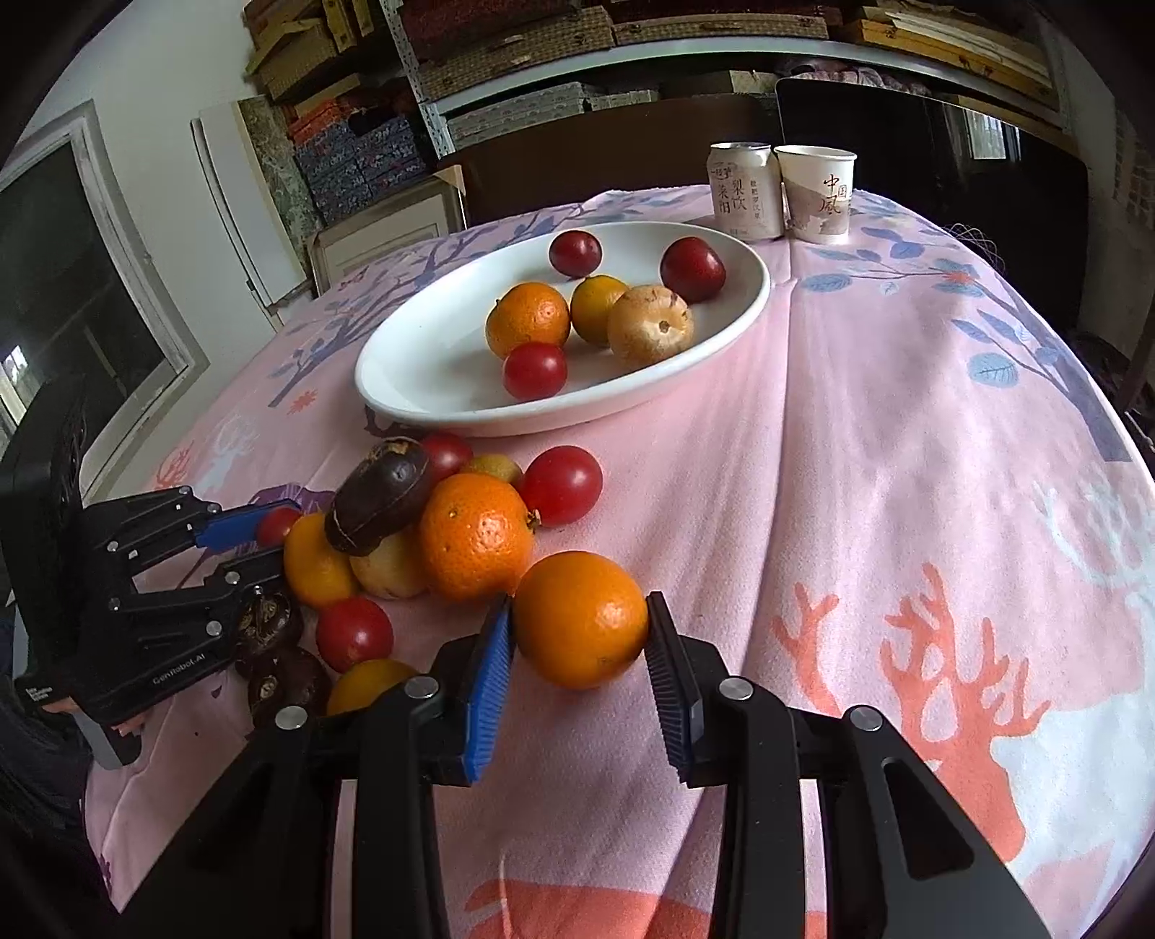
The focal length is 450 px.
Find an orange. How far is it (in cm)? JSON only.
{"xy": [579, 611], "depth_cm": 10.2}
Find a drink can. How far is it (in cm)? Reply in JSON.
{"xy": [743, 174], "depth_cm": 27.9}
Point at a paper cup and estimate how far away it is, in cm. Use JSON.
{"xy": [816, 174], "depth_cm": 24.9}
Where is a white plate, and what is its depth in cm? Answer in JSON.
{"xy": [426, 370], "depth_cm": 27.2}
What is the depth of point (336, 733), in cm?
6.4
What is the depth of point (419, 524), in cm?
13.4
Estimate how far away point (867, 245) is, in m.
0.273
